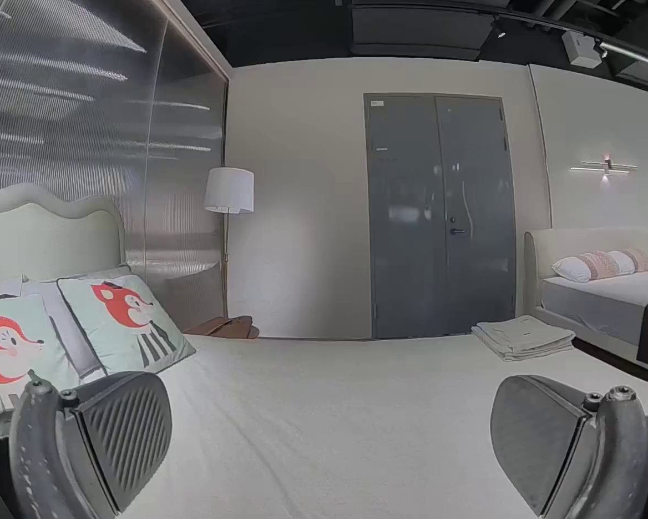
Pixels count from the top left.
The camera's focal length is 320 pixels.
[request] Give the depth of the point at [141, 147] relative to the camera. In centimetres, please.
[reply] Estimated at 162.1 centimetres.
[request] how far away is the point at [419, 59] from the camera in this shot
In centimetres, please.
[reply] I'd say 265.1 centimetres.
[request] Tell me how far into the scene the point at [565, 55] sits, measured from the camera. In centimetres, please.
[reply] Approximately 246.2 centimetres.
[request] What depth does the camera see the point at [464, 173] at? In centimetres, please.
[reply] 269.7 centimetres from the camera.
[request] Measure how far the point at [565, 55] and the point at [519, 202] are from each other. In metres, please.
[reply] I'd say 2.099 metres.
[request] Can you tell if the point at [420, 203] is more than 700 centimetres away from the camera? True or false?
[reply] false
